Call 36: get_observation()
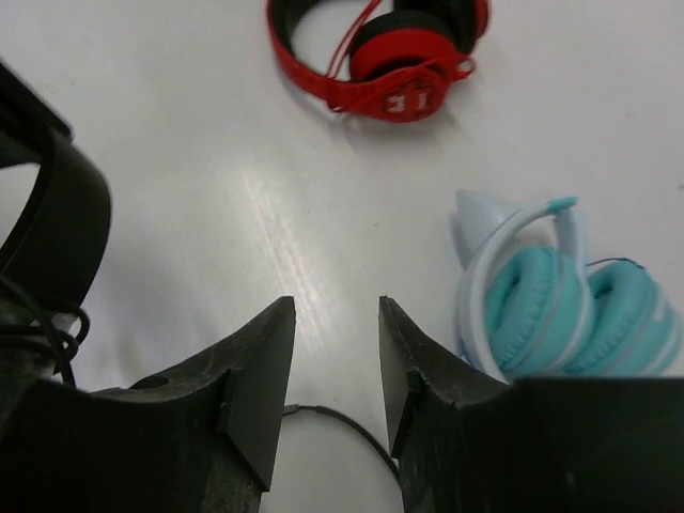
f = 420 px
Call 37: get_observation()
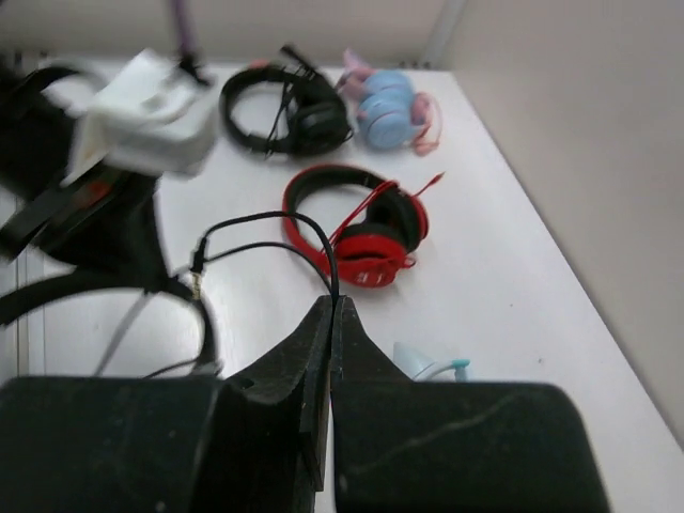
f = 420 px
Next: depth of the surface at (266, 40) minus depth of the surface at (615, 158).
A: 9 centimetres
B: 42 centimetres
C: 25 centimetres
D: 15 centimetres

D

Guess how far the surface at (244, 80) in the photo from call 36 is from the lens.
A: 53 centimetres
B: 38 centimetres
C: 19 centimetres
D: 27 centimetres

B

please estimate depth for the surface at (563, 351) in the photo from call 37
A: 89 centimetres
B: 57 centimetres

B

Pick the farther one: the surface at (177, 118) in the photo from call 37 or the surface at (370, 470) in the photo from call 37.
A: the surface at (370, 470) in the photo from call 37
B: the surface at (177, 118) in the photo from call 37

B

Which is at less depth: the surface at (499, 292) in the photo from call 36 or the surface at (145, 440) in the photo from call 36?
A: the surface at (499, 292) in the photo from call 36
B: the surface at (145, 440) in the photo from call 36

B

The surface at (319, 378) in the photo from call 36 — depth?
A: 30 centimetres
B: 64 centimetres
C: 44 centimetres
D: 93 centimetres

A

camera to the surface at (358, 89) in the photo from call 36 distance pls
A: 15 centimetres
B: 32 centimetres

B

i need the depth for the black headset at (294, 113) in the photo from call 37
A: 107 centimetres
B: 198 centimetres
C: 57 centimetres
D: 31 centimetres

C

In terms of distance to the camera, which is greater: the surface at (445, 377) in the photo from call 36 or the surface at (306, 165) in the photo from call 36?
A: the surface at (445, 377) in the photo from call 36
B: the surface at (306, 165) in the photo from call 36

B

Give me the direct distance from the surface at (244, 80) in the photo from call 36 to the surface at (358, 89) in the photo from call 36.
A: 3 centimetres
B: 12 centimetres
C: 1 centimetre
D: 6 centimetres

B

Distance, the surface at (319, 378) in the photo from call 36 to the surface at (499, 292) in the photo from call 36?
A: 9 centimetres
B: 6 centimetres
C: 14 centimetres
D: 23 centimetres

C

